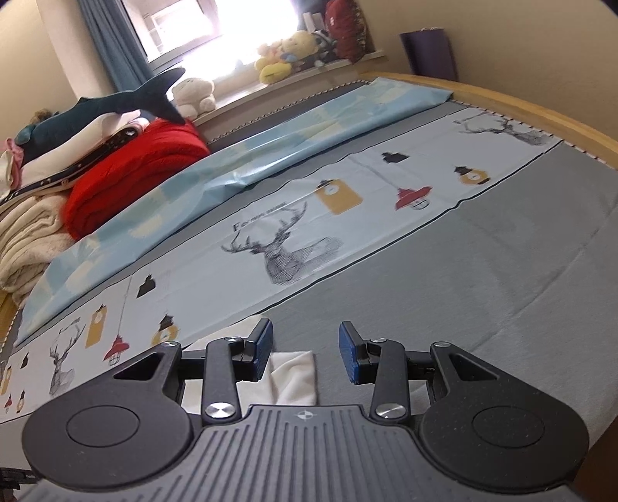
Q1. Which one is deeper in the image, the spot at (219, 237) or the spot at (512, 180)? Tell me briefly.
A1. It's the spot at (219, 237).

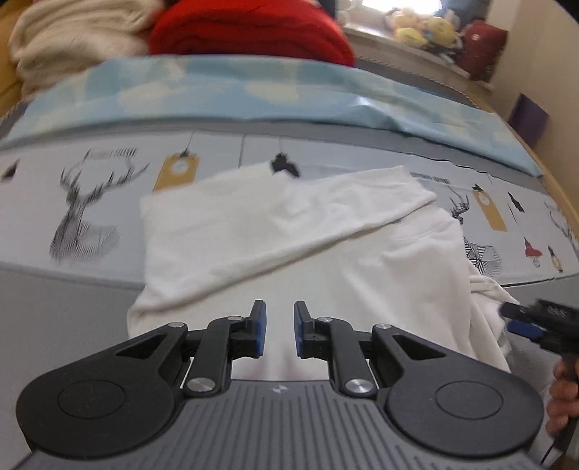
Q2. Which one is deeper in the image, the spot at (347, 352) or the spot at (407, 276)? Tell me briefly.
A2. It's the spot at (407, 276).

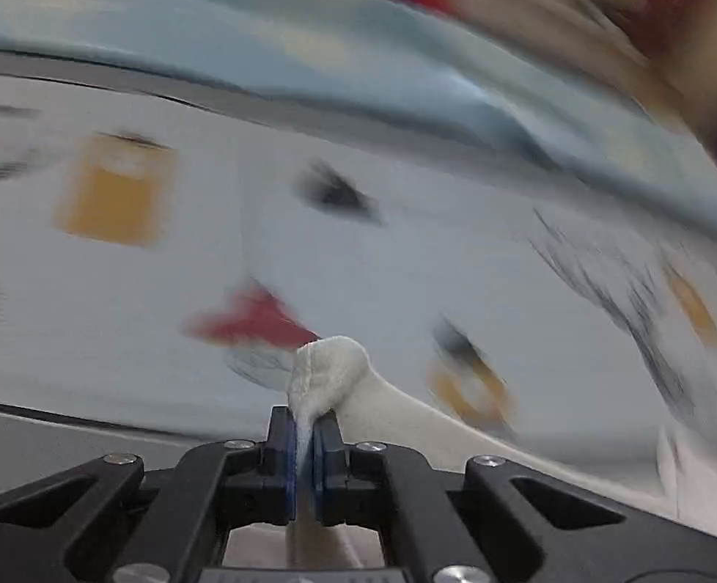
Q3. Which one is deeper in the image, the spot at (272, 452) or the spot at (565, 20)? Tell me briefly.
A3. It's the spot at (565, 20).

